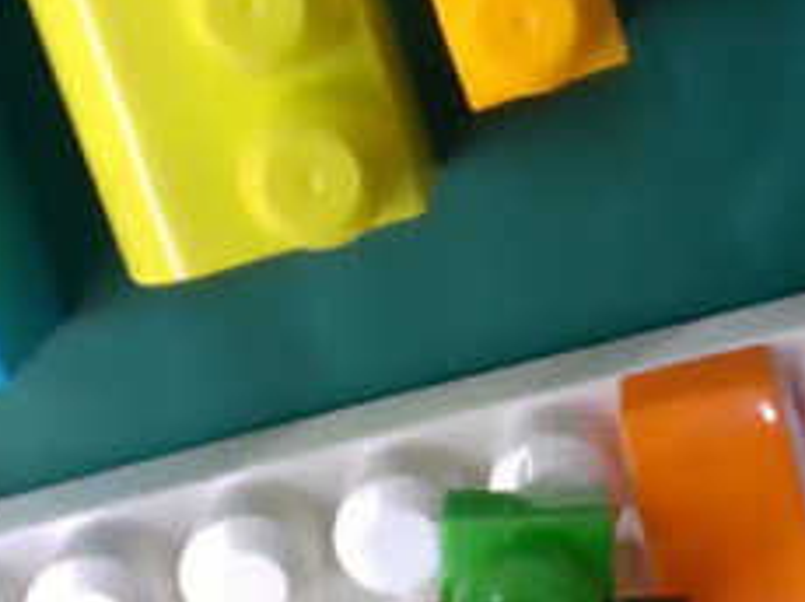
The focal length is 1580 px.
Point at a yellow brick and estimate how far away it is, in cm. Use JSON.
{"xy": [218, 26], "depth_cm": 27.0}
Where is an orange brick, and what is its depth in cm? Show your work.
Location: (736, 561)
Opposite edges: (650, 531), (803, 493)
Size in the image = √((803 - 650)² + (531 - 493)²) = 158 px
Real size ≈ 3.1 cm
Depth = focal length · real size / size in the image = 1580 · 3.1 / 158 = 31.0 cm
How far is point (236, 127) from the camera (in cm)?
29.2
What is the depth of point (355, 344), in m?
0.346
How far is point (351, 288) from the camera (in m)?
0.343
